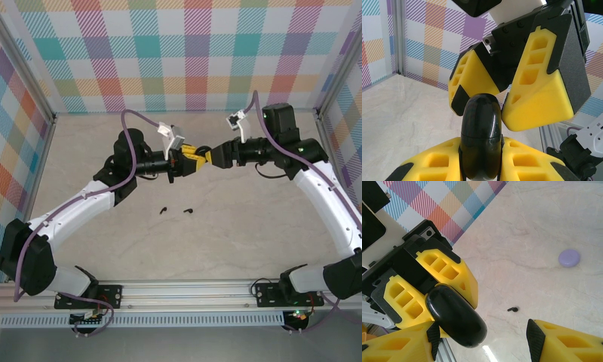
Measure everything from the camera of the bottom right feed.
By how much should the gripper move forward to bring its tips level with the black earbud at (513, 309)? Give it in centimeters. 26.0 centimeters
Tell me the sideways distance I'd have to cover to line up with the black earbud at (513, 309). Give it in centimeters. right 8.9 centimeters
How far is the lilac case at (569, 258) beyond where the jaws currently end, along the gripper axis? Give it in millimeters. 293 millimeters
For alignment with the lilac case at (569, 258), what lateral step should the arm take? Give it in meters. right 0.228 meters
